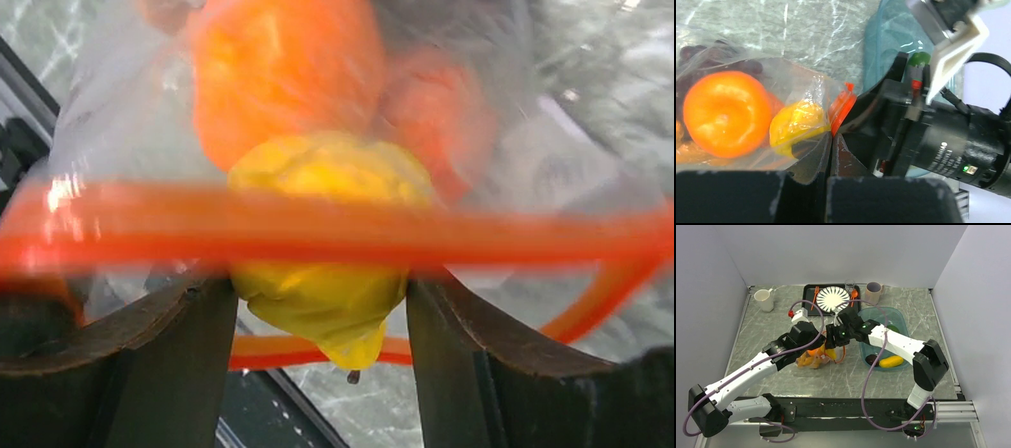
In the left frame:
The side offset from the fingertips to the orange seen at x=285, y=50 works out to 0.012 m left.
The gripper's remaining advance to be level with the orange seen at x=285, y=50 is 0.054 m.
